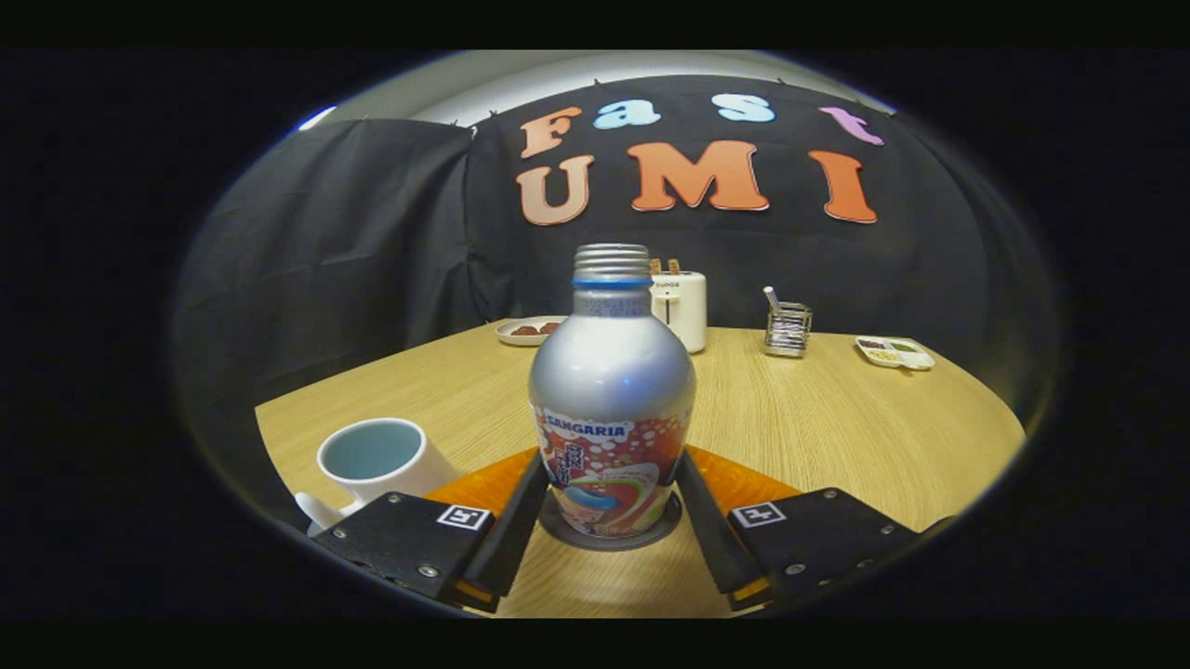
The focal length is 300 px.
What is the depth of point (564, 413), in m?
0.105
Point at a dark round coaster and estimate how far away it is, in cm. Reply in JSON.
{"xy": [555, 526], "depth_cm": 15.4}
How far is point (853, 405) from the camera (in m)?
0.261
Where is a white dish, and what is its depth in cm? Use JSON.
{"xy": [522, 340], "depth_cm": 64.2}
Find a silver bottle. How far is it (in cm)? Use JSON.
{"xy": [614, 368], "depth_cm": 10.1}
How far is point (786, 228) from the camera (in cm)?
59.9
